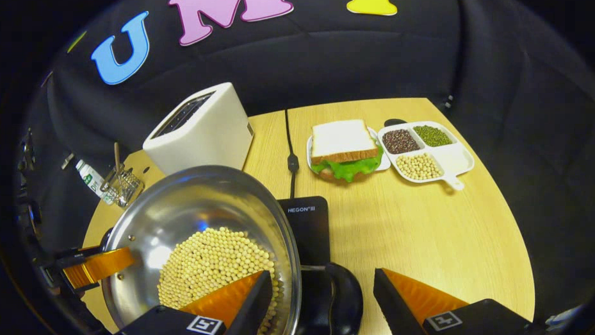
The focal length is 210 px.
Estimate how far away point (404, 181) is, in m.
0.30
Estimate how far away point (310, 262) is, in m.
0.20
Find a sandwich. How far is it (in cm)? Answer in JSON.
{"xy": [346, 150], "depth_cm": 29.5}
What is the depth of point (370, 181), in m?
0.31
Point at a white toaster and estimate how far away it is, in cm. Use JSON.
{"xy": [200, 136], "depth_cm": 26.0}
